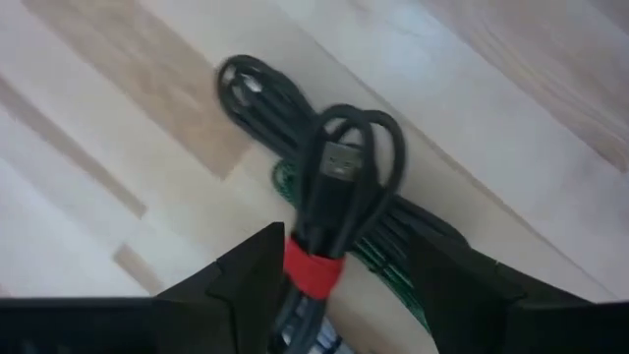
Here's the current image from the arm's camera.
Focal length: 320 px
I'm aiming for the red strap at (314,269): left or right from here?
To grasp the red strap at (314,269), the jaws have to slide left.

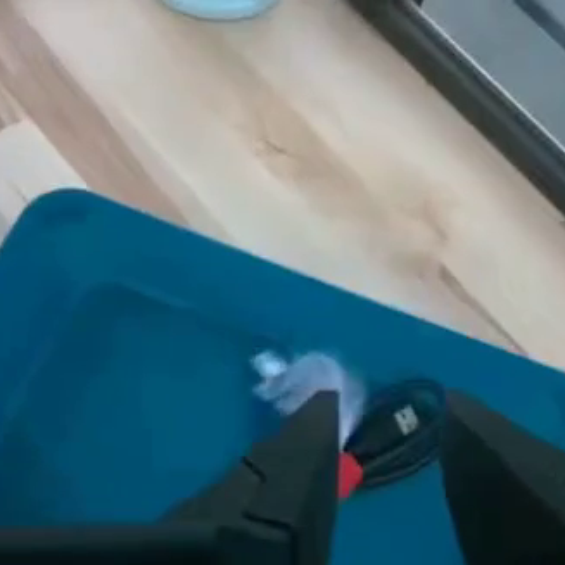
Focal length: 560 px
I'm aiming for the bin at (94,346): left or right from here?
To grasp the bin at (94,346), the jaws have to slide left.

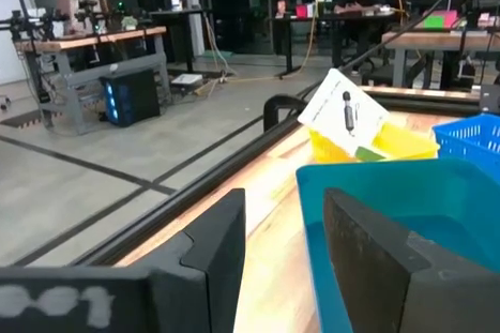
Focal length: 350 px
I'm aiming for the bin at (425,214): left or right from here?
To grasp the bin at (425,214), the jaws have to slide right.

